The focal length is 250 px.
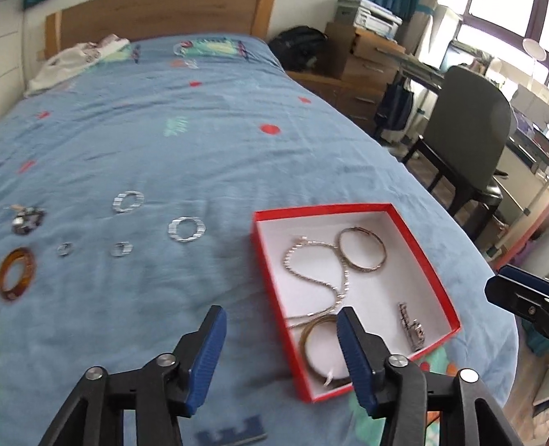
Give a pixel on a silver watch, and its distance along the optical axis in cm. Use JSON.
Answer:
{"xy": [410, 328], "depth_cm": 24.8}

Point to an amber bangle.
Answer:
[17, 273]

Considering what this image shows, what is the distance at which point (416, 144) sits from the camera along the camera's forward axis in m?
1.047

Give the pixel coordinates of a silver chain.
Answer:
(316, 266)

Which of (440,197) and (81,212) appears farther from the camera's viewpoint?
(440,197)

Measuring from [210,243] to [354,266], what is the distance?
0.174 metres

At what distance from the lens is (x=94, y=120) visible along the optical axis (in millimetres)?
465

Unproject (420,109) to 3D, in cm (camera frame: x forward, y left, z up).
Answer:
(152.2, -107.2, 87.2)

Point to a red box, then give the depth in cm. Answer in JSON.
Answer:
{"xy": [385, 288], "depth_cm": 28.5}

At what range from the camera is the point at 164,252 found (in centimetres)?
26.2

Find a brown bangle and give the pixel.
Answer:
[318, 348]

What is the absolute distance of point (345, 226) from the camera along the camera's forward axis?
1.112 feet

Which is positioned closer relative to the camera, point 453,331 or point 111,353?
point 111,353

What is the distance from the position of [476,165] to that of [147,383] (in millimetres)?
1136

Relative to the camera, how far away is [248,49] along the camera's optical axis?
111.6cm

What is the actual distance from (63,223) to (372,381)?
1.245 ft

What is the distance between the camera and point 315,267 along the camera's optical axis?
0.290 m

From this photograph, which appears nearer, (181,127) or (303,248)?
(303,248)

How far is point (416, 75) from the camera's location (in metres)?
1.126

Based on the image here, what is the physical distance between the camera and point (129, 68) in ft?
2.719

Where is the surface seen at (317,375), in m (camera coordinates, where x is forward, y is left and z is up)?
(0.204, -0.040, -0.142)

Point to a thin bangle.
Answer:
[362, 249]

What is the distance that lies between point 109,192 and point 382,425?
44.6 cm
